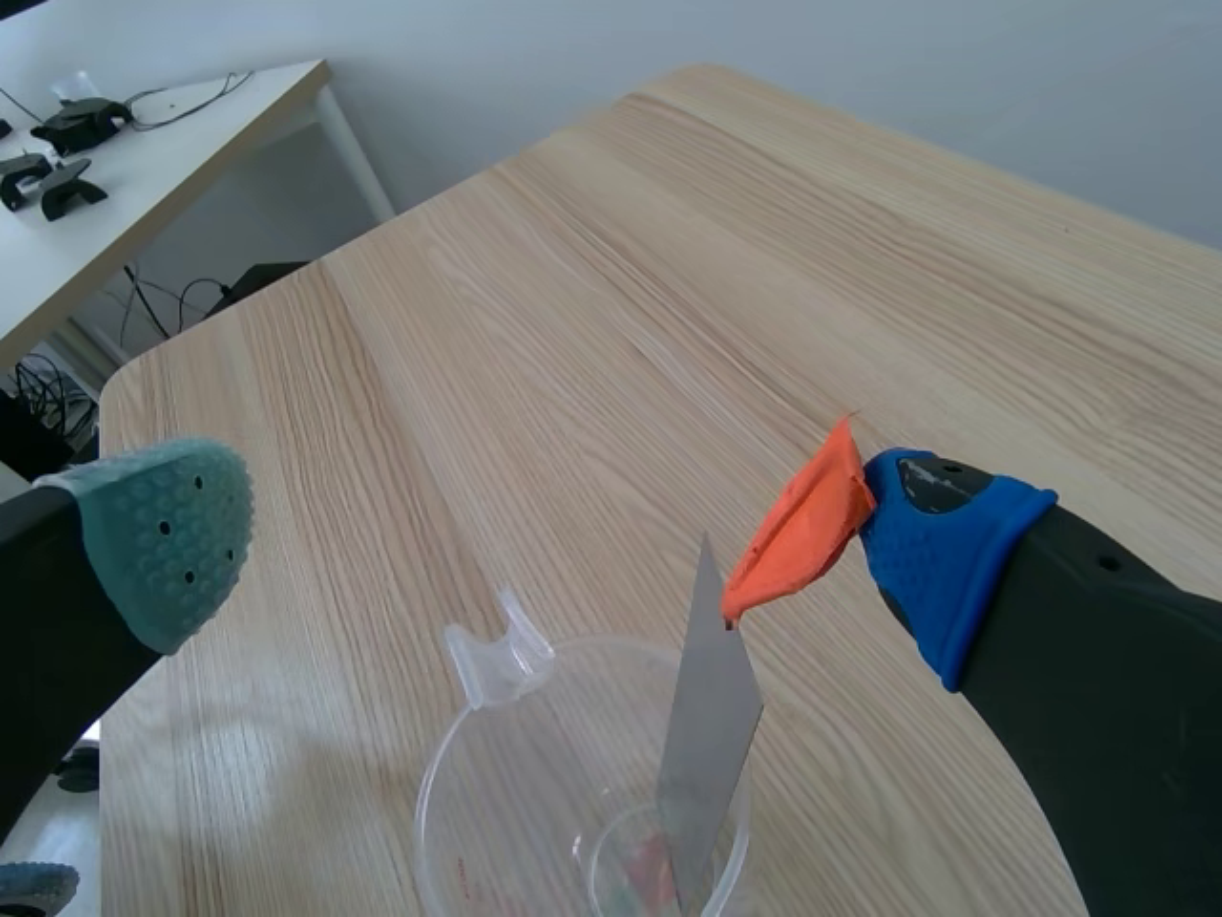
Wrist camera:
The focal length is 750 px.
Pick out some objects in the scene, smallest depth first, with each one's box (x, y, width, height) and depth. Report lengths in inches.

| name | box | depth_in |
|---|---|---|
| clear plastic measuring cup | [414, 594, 336, 323] | 9.7 |
| black plastic device | [40, 159, 67, 63] | 30.8 |
| white desk | [0, 61, 393, 334] | 31.4 |
| black plastic device | [0, 153, 53, 59] | 32.9 |
| black plastic device | [31, 97, 103, 60] | 35.7 |

